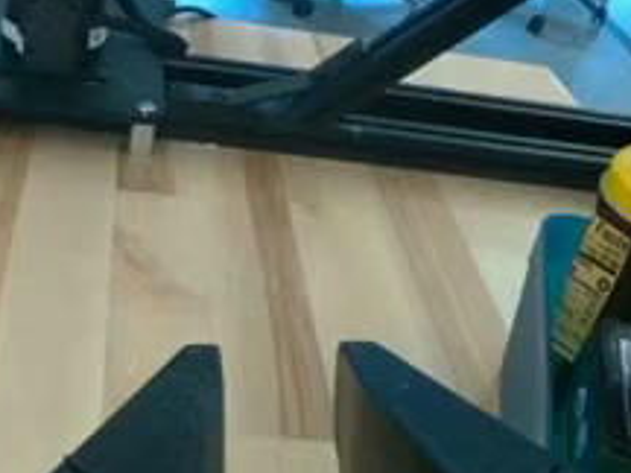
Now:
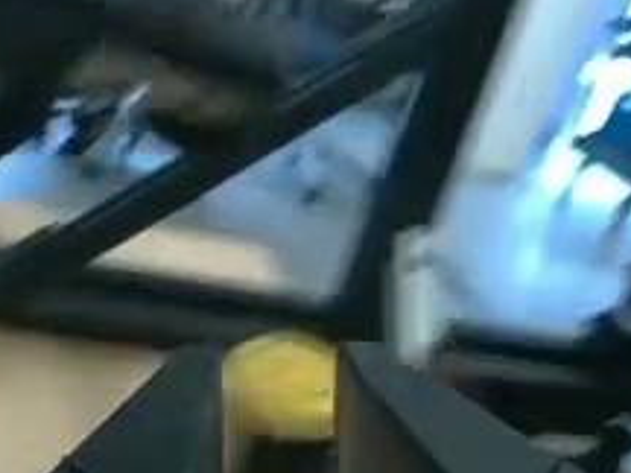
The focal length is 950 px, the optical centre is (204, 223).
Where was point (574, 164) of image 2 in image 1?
out of view
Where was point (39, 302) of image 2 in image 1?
[348, 124]
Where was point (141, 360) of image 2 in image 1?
[452, 183]
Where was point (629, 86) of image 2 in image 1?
out of view
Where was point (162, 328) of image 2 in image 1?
[472, 149]
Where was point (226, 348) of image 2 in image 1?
[541, 169]
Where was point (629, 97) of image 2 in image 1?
out of view
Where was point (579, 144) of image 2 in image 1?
out of view
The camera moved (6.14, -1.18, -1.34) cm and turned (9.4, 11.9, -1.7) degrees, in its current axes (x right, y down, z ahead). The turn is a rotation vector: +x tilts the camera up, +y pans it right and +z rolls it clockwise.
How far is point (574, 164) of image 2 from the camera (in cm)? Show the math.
In image 1: out of view, so can't triangulate
Depth by eye ≈ 396.8 cm
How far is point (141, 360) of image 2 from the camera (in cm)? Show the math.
In image 1: (452, 183)
Lens distortion: small
Corrected for the turn = (452, 183) rotated by (-9.4, -11.9, 1.7) degrees = (249, 343)
Disparity in x = 249 - 141 = 108 px
Pixels from centre = 249 - 204 = 45 px
Depth = (focal length × move right - pixels from centre × move ahead) / disparity = (950 × 6.14 - 45 × (-1.34)) / 108 = (5833 - (-60.3)) / 108 = 5893.3 / 108 = 54.6 cm
